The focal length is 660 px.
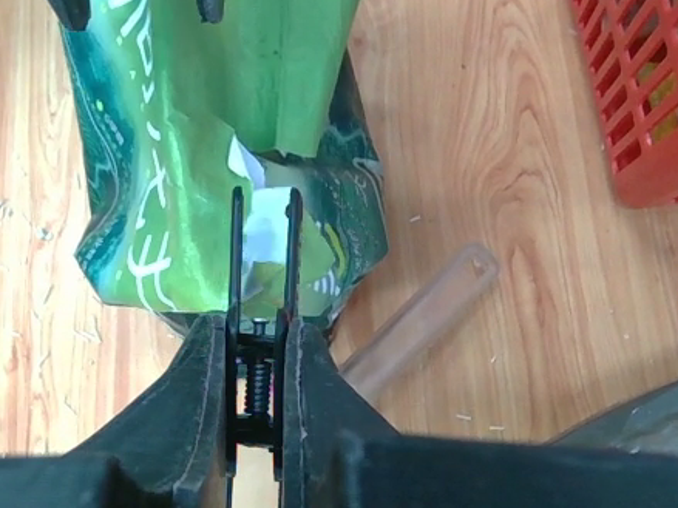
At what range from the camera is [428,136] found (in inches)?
15.98

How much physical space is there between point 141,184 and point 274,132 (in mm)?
53

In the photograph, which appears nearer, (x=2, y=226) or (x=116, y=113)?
(x=116, y=113)

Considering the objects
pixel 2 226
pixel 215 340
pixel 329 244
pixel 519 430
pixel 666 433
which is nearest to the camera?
pixel 215 340

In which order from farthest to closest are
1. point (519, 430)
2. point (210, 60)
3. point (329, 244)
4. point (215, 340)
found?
point (519, 430) → point (329, 244) → point (210, 60) → point (215, 340)

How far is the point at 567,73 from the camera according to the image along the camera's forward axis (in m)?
0.414

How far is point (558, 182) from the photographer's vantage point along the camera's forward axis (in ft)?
1.309

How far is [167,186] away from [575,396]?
26.5cm

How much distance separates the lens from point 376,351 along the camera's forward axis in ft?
1.178

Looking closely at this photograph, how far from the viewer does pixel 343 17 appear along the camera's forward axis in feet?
0.859

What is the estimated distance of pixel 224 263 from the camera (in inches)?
7.57

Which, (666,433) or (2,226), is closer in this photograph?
(666,433)

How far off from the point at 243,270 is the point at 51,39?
34.4 centimetres

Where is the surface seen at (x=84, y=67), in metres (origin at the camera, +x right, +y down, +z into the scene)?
(-0.108, -0.080, 0.271)

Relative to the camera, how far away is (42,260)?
0.388 meters

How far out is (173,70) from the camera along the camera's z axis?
0.206 m

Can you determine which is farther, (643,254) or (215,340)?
(643,254)

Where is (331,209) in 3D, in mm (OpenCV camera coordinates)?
(-4, -18, 265)

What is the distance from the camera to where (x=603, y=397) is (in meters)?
0.372

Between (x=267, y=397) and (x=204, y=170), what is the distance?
8.8cm

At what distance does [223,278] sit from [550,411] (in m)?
0.244

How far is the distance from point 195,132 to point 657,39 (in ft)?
0.700

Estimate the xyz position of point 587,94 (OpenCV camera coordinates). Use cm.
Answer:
(14.4, -9.3, 41.1)
